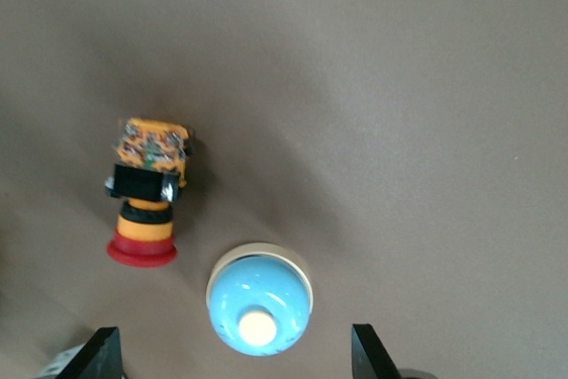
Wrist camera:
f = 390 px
the red-capped pushbutton seen at 147,188 distance (gripper tips):
3.4 inches
